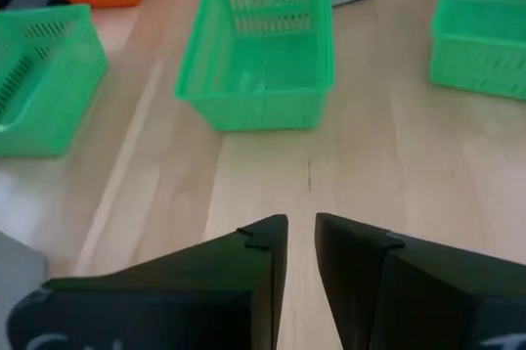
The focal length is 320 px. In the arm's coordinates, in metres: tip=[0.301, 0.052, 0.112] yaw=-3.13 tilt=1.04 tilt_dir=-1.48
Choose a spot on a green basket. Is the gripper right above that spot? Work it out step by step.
Green basket: pixel (30, 61)
Where the gripper would land: (315, 321)
Gap right in the picture ≈ -0.296 m
Gap up in the picture ≈ 0.276 m
Picture right, in the arm's axes = (cos(yaw), sin(yaw)) = (cos(-3.13), sin(-3.13)) = (-1.000, -0.012)
Picture up, in the arm's axes = (-sin(yaw), cos(yaw)) = (0.012, -1.000)
Move = gap right × picture right + gap up × picture up = -0.296 × (-1.000, -0.012) + 0.276 × (0.012, -1.000) = (0.299, -0.272) m
Goal = tip + move = (0.301, 0.052) + (0.299, -0.272) = (0.600, -0.220) m
Distance to move = √(0.299² + (-0.272)²) = 0.404 m
Lined up (within 0.02 m)? 0.404 ≥ 0.02, so no
